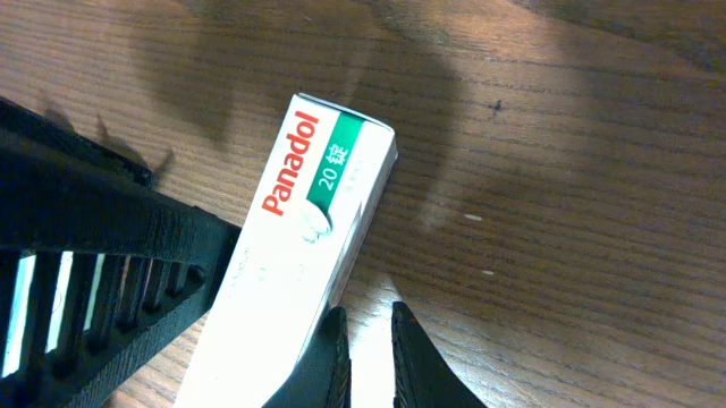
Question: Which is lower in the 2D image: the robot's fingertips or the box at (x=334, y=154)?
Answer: the robot's fingertips

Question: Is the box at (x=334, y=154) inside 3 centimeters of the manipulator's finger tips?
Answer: no

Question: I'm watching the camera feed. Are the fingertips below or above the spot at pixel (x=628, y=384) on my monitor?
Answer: above

